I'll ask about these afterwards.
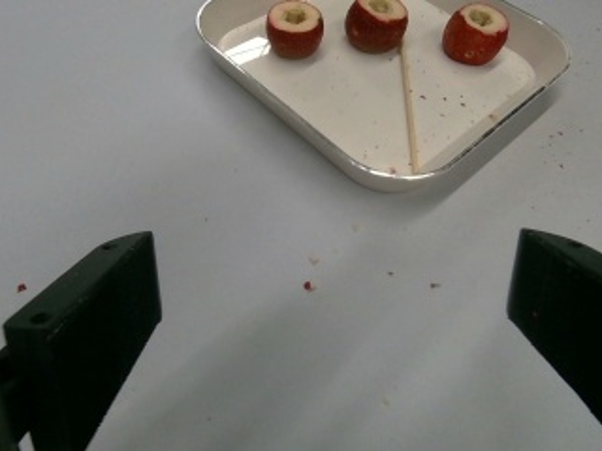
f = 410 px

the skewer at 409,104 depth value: 196 mm.
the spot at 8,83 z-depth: 190 mm.
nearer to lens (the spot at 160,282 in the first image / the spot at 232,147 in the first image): The spot at 160,282 in the first image.
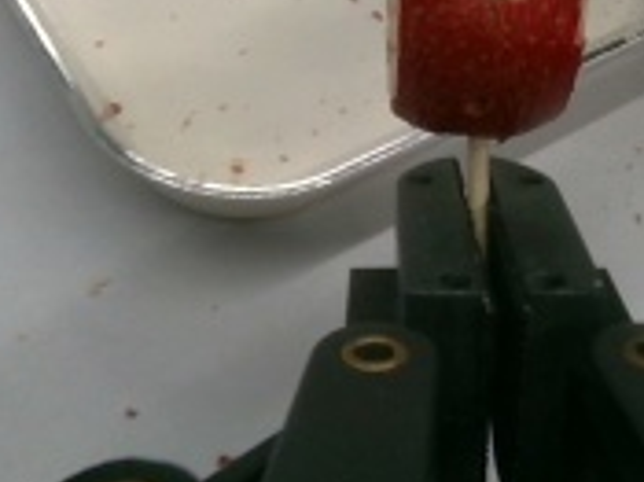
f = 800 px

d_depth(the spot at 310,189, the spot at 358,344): 58 mm.
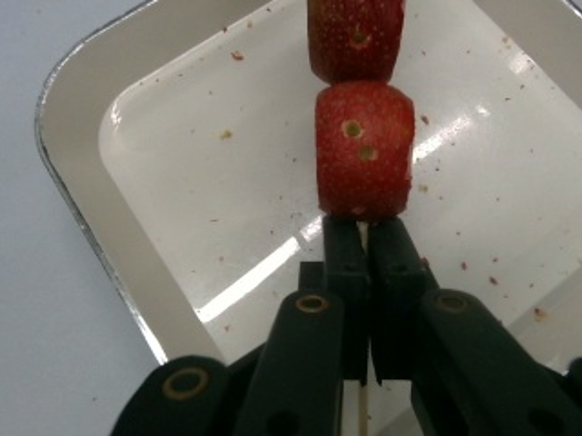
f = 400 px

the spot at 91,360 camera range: 114 mm.
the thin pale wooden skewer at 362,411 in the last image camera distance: 89 mm.
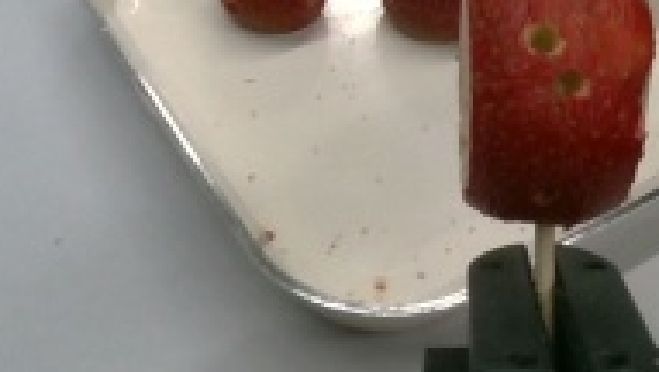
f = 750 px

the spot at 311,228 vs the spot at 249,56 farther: The spot at 249,56.
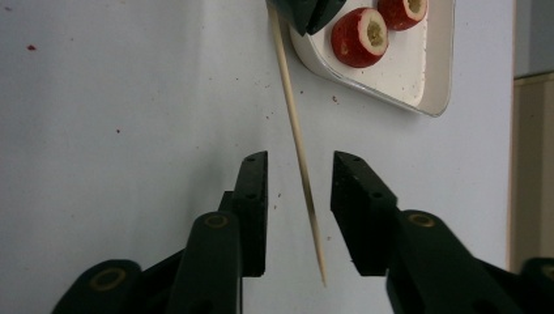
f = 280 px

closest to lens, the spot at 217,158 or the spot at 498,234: The spot at 217,158.
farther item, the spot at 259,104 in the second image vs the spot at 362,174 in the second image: The spot at 259,104 in the second image.
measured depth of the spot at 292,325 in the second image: 137 mm.
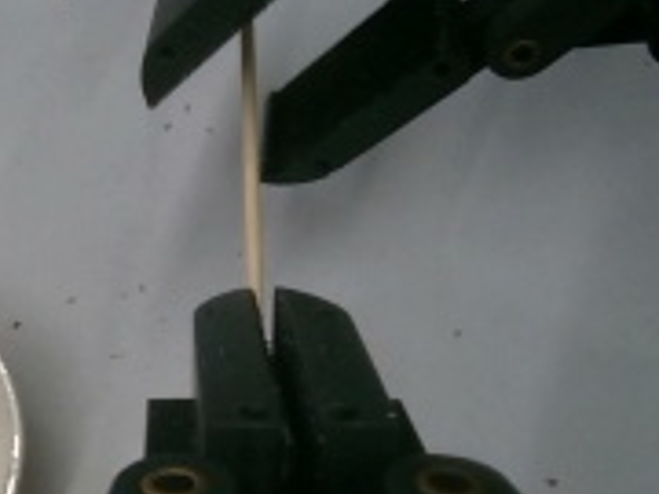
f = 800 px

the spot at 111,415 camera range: 148 mm.
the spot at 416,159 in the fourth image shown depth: 177 mm.
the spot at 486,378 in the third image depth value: 51 mm.
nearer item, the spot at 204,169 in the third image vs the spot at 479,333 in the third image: The spot at 479,333 in the third image.
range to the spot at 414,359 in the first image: 136 mm.
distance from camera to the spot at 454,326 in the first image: 143 mm.
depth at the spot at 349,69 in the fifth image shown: 167 mm.
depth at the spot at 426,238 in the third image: 112 mm.
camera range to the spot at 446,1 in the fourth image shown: 191 mm.
